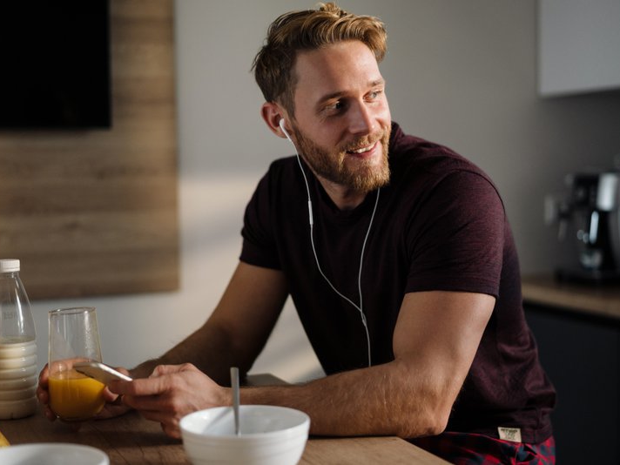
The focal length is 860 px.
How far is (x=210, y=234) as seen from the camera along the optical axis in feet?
9.93

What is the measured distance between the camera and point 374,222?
1.68 metres

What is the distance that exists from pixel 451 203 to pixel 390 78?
5.92ft

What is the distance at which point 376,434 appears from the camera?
125cm

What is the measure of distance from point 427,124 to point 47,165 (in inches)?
55.4

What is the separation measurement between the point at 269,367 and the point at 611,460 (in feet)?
3.90

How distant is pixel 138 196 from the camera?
9.63 feet

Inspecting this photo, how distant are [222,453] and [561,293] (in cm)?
214

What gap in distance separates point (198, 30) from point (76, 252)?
862 mm

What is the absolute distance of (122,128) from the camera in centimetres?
290

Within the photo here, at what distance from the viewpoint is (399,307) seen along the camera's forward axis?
1.65 meters

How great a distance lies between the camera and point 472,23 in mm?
3348

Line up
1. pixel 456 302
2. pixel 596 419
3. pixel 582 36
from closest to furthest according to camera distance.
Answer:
pixel 456 302 < pixel 596 419 < pixel 582 36

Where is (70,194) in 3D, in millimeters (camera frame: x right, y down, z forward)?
(-790, -125, 2860)

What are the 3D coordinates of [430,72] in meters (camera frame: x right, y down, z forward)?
(0.46, -0.61, 3.30)

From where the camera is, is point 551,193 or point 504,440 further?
point 551,193

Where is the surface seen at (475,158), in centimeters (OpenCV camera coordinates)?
(65, -29, 338)

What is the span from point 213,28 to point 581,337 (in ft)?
5.26

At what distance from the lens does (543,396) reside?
1673mm

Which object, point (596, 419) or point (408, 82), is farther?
point (408, 82)

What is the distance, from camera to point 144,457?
115 centimetres

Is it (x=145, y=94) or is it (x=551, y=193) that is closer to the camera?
(x=145, y=94)

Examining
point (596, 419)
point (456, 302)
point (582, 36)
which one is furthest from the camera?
point (582, 36)
